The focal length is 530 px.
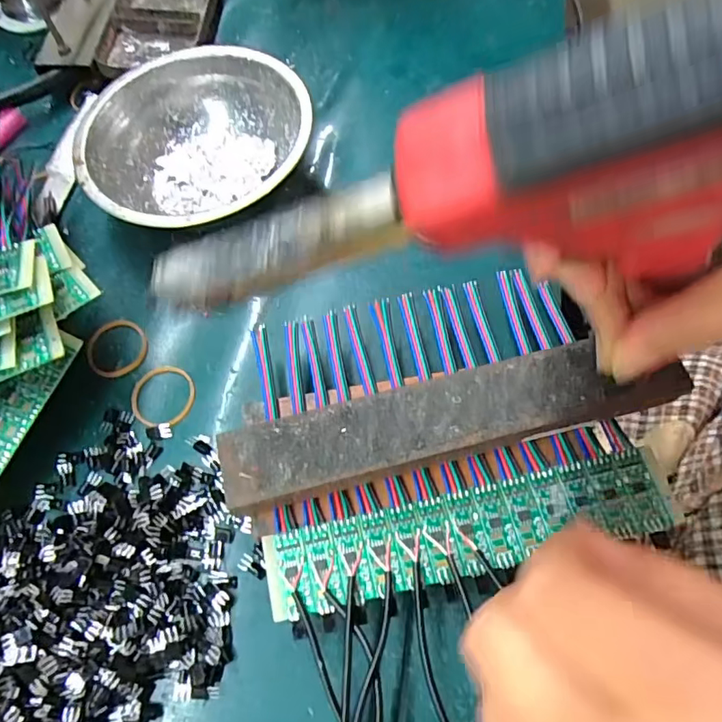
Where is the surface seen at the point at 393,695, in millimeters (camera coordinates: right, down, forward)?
(12, 130, 202)

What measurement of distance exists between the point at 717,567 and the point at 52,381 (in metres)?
0.32

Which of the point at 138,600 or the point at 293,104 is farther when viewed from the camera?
the point at 293,104

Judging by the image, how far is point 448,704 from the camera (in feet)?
0.66

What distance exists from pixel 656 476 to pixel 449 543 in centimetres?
8.9

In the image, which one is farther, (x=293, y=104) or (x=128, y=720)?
(x=293, y=104)

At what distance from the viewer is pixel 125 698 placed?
0.20 meters

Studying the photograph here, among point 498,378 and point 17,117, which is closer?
point 498,378

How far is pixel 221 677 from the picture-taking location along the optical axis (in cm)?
20.8

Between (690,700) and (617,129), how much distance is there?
104 millimetres

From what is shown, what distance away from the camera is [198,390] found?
263mm

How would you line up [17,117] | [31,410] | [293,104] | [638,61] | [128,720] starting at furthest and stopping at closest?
[17,117]
[293,104]
[31,410]
[128,720]
[638,61]

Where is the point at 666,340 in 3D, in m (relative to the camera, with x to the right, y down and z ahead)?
(0.095, -0.006, 0.169)

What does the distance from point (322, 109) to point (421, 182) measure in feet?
0.86

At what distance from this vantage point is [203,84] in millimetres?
326

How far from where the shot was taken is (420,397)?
0.22 metres

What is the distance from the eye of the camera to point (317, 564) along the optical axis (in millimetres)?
210

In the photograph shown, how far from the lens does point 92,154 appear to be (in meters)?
0.29

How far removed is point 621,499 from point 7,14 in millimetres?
523

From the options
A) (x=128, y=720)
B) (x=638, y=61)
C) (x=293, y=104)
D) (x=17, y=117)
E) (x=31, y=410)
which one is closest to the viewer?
(x=638, y=61)

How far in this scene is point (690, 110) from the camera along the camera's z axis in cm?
9.4

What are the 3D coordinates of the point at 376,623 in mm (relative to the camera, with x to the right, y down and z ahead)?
(6, 99, 198)

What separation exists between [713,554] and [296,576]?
19.4 centimetres
